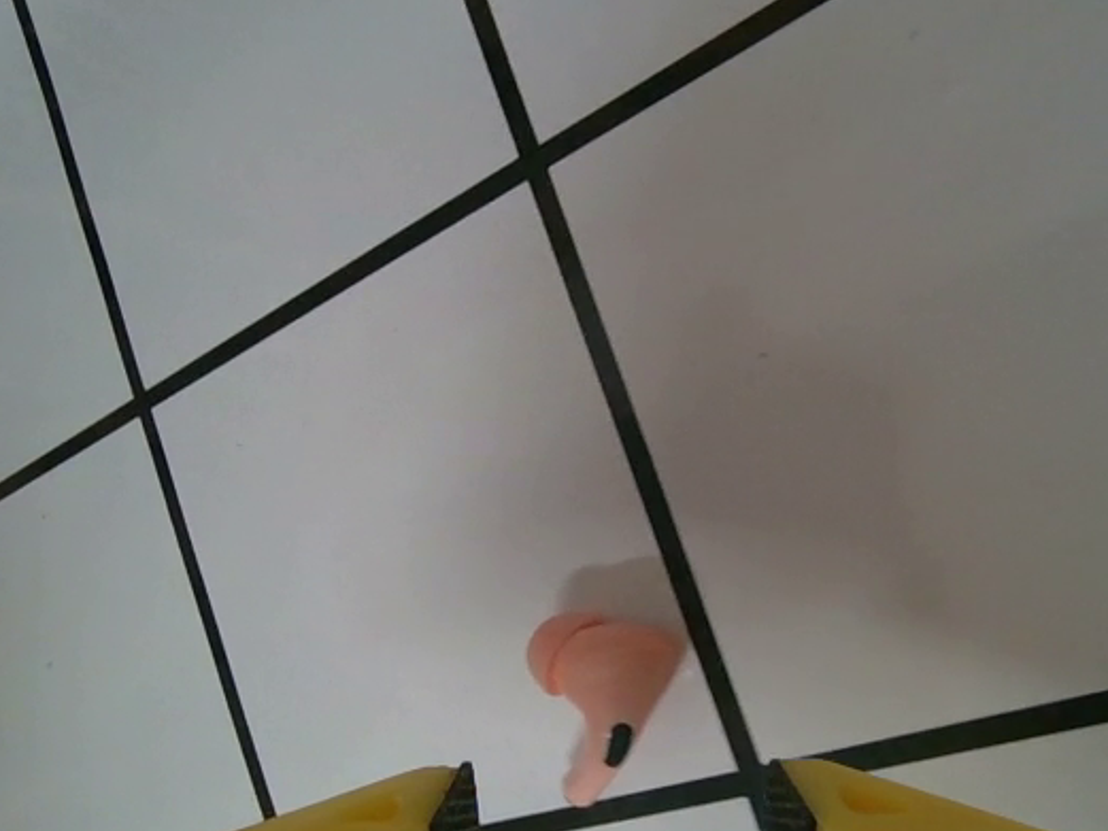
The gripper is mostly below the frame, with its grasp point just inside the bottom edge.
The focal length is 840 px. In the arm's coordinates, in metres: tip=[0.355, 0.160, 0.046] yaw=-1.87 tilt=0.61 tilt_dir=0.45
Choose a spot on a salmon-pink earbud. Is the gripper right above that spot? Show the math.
Salmon-pink earbud: at (613, 668)
Going straight down, the gripper lands at: (721, 720)
Offset right in the picture ≈ -0.015 m
Offset up in the picture ≈ 0.008 m
Picture right, in the arm's axes = (cos(yaw), sin(yaw)) = (cos(-1.87), sin(-1.87)) = (-0.295, -0.956)
Picture up, in the arm's axes = (-sin(yaw), cos(yaw)) = (0.956, -0.295)
Move = offset right × picture right + offset up × picture up = -0.015 × (-0.295, -0.956) + 0.008 × (0.956, -0.295) = (0.012, 0.012) m
New position = tip + move = (0.355, 0.160) + (0.012, 0.012) = (0.367, 0.172) m
Distance to move = √(0.012² + 0.012²) = 0.017 m
Lined up (within 0.02 m)? 0.017 < 0.02, so yes
